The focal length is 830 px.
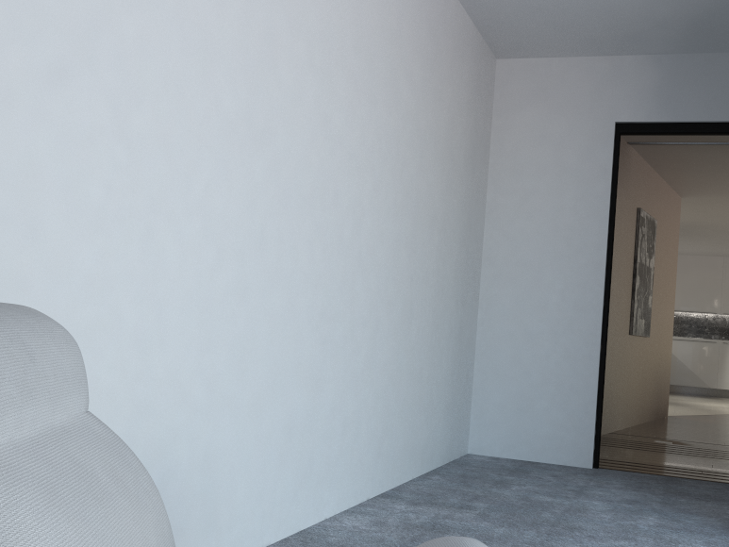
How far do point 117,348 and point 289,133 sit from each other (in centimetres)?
102

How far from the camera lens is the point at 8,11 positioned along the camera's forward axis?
1635mm

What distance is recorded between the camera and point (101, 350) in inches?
75.5

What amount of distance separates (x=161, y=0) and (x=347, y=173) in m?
1.21

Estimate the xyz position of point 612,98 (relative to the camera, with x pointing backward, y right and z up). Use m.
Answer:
(-4.98, 1.51, 1.06)

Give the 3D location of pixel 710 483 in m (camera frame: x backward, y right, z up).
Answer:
(-4.57, 1.97, -1.19)

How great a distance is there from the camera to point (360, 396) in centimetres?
339

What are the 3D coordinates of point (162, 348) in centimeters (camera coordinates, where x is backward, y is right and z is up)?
(-213, -51, -19)

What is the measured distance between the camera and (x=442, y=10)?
13.7 ft

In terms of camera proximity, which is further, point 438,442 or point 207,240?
point 438,442

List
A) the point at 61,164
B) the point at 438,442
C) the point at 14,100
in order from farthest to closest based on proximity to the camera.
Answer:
1. the point at 438,442
2. the point at 61,164
3. the point at 14,100

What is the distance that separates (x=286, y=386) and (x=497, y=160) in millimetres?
2887

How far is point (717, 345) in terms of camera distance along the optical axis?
552 inches

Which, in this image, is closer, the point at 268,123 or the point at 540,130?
the point at 268,123

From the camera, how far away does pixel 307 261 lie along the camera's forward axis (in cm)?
288

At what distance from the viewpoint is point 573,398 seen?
16.1 ft

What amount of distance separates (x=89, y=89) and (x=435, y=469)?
3.13 m

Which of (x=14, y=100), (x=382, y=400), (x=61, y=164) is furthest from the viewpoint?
(x=382, y=400)

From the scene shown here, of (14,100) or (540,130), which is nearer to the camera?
(14,100)

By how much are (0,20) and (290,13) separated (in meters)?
1.21

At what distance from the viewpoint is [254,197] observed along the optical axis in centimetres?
252

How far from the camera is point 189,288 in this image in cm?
222

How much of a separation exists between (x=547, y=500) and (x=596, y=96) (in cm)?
254
